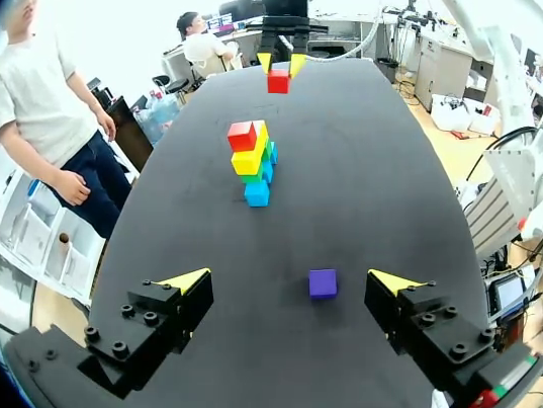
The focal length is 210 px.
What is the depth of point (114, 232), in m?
0.346
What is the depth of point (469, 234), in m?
0.248
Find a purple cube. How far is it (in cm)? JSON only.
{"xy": [324, 282], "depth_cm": 22.7}
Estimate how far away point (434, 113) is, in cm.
154.2
